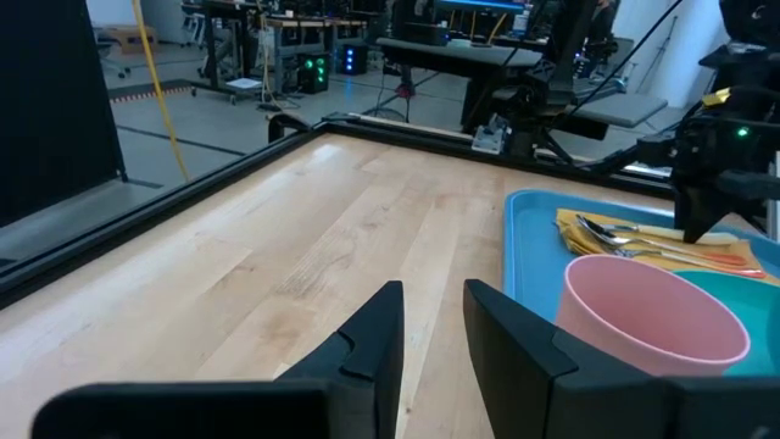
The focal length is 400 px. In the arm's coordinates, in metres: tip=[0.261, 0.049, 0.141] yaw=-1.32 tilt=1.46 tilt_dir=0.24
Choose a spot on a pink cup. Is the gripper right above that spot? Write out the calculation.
Pink cup: at (653, 310)
Going straight down, the gripper lands: below the image
Error right in the image: about 0.149 m
Error up in the image: about 0.092 m
Image right, in the arm's axes = (cos(yaw), sin(yaw)) = (cos(-1.32), sin(-1.32)) = (0.248, -0.969)
Image up, in the arm's axes = (-sin(yaw), cos(yaw)) = (0.969, 0.248)
Move = error right * image right + error up * image up = 0.149 * (0.248, -0.969) + 0.092 * (0.969, 0.248) = (0.126, -0.122) m
Goal = tip + move = (0.261, 0.049) + (0.126, -0.122) = (0.387, -0.073) m
Distance to move = sqrt(0.126^2 + (-0.122)^2) = 0.175 m
Lined up (within 0.02 m)? 0.175 >= 0.02, so no
